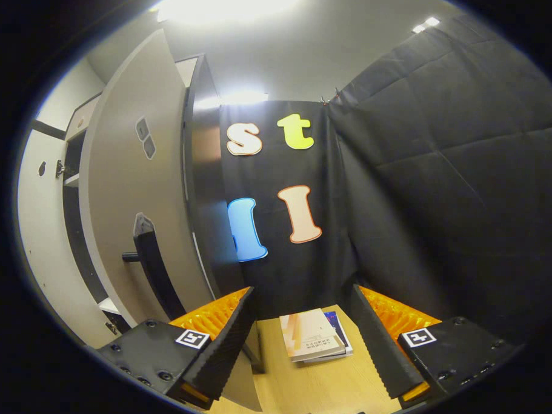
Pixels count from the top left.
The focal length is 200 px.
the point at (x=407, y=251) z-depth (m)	0.617
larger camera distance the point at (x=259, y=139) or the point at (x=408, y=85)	point at (x=259, y=139)
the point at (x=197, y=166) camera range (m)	0.364
